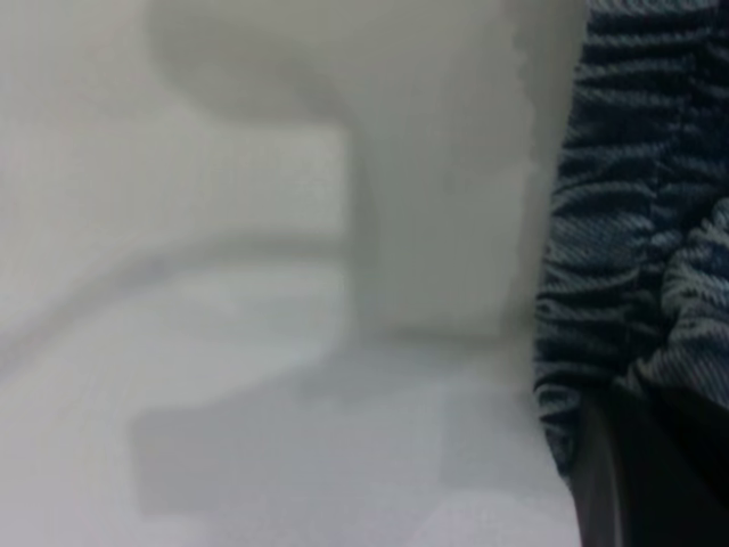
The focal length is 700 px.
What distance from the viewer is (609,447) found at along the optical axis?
4.03 inches

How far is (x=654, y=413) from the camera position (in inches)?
4.53

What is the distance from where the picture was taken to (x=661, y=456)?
10.1cm

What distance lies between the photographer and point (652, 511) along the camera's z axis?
87mm

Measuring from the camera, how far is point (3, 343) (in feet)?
0.51

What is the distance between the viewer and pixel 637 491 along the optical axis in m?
0.09

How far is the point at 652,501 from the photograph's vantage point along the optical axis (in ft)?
0.29
